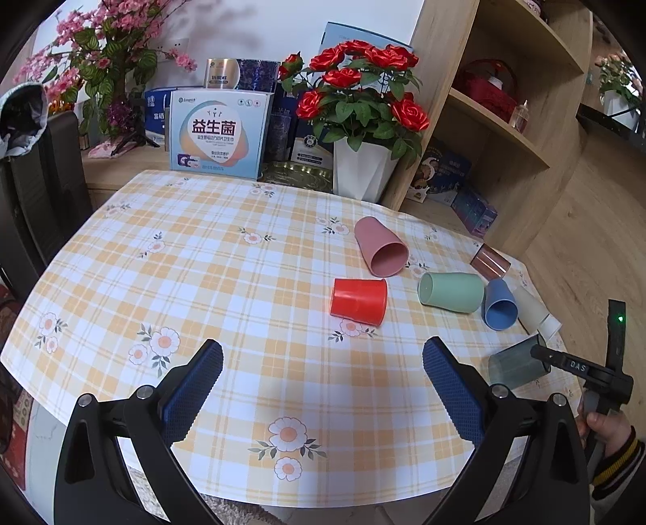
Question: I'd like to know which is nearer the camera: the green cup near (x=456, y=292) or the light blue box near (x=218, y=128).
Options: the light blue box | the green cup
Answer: the green cup

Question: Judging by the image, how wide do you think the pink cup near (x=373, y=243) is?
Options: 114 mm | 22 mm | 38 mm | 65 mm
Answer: 65 mm

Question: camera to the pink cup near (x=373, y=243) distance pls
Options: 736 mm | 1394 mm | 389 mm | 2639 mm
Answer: 389 mm

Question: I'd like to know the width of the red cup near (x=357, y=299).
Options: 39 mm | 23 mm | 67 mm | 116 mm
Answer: 67 mm

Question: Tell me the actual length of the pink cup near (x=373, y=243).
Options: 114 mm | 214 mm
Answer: 114 mm

